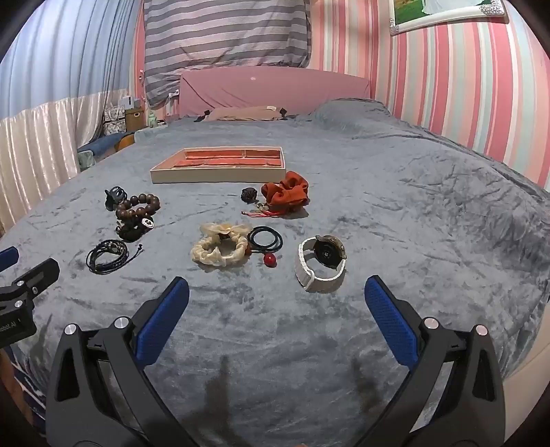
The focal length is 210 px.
Q: How far back from the lens is the surface at 110,100? A rough figure will do. Say it as you would aloud.
A: One hundred fifty-one centimetres
Q: How far from the camera would you say the surface at 203,370 is? A rough figure will do. Say it as you would aloud.
A: Thirteen centimetres
Q: Looking at this photo, what's the depth of the surface at 360,224? A rough figure will do. Say it as you would aloud.
A: Thirty-five centimetres
Q: Please report the distance between the lens and the surface at 195,50. A rough figure will do. Say it as you would aloud.
A: One hundred fifty-four centimetres
Q: What's the camera's distance to the surface at 126,145? A rough figure will do. Say it as you would aloud.
A: One hundred sixty-six centimetres
